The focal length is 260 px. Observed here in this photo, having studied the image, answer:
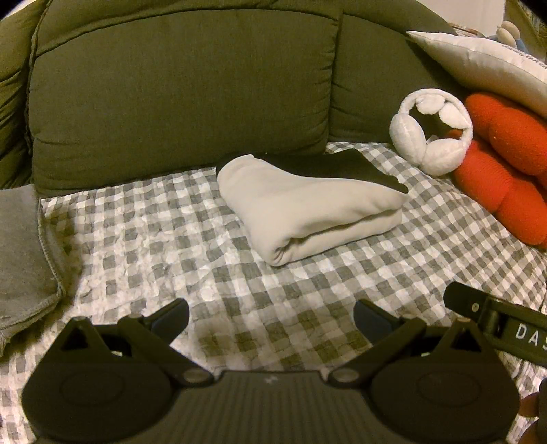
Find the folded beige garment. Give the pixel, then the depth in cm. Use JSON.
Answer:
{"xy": [309, 213], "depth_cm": 22.5}

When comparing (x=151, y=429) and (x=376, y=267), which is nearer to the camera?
(x=151, y=429)

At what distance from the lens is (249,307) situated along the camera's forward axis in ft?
0.72

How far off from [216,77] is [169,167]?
0.14 metres

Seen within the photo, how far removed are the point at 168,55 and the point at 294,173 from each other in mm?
236

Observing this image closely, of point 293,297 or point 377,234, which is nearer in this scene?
point 293,297

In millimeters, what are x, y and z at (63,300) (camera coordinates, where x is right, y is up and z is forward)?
(-219, -63, 202)

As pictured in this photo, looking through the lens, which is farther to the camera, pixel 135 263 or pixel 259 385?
pixel 135 263

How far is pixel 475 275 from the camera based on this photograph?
0.25 meters

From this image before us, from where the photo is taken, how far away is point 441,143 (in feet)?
1.13

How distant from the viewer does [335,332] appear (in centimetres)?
20.8

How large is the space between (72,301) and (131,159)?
204mm

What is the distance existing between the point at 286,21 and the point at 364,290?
0.39 meters

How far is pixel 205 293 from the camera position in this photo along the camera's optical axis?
0.23 meters

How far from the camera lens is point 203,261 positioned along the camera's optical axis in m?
0.26

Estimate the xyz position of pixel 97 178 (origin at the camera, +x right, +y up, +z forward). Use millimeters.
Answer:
(-250, 92, 305)

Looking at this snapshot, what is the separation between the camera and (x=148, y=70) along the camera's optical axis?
253 mm

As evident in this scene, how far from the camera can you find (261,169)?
294mm
